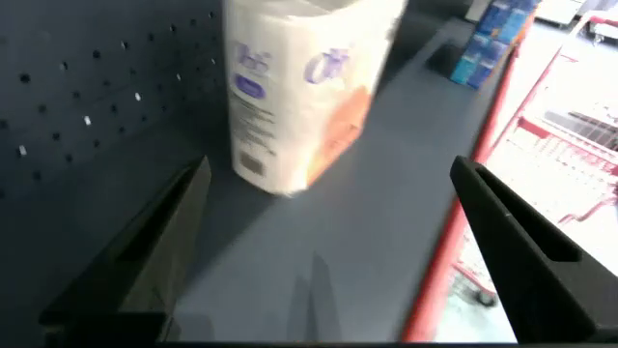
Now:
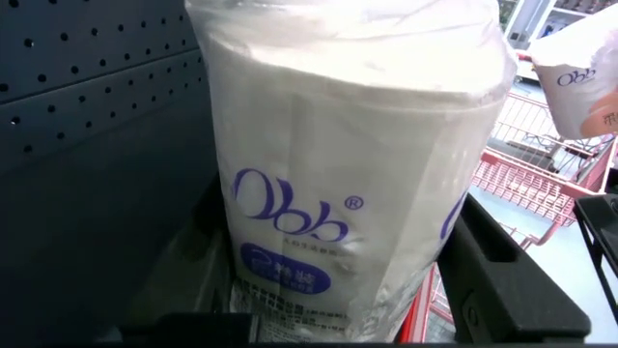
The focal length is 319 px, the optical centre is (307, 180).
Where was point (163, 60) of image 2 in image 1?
hidden
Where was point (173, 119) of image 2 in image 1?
hidden
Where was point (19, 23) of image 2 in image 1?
[170, 15]
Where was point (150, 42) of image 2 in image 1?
hidden
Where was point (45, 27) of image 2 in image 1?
[184, 16]
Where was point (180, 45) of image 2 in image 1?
hidden
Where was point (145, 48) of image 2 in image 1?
hidden
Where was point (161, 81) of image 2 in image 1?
hidden
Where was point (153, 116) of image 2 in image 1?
hidden
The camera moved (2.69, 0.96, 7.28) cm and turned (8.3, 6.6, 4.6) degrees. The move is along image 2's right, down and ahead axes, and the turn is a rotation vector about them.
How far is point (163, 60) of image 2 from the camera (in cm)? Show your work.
Match in image 1: hidden, so can't triangulate
Estimated depth ≈ 33.8 cm
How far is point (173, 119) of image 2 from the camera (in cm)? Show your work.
Match in image 1: hidden, so can't triangulate
Estimated depth ≈ 34.9 cm
